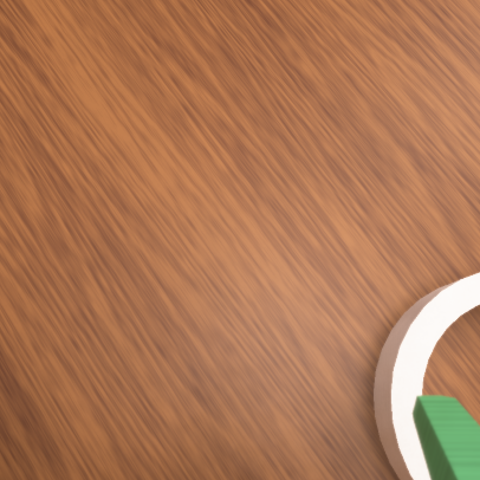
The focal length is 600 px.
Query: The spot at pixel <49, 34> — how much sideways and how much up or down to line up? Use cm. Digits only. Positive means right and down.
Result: (-6.2, -1.4)
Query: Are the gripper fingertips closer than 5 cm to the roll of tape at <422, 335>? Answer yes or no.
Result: no
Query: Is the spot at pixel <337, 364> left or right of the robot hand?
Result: right
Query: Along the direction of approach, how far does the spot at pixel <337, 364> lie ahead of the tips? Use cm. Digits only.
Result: 9.2
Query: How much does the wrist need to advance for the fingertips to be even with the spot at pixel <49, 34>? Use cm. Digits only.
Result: 19.6
